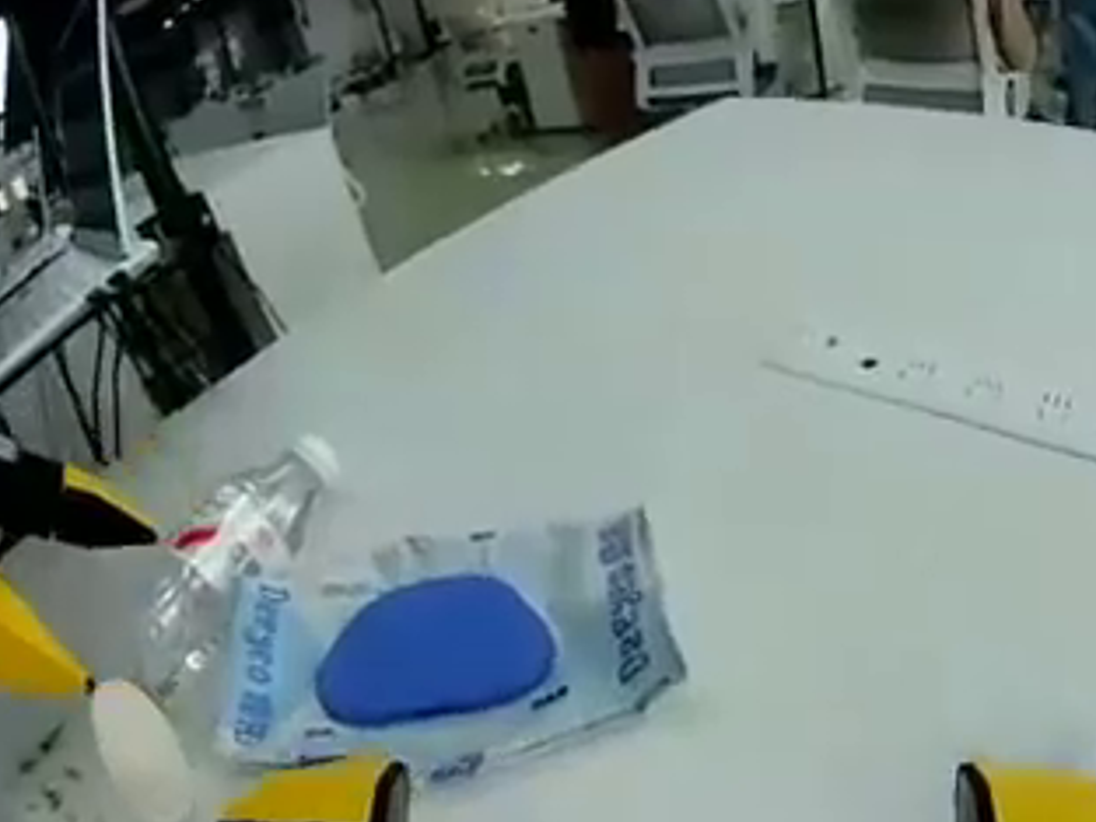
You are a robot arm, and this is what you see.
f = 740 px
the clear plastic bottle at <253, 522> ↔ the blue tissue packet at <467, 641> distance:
14 cm.
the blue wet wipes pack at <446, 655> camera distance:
30 cm.
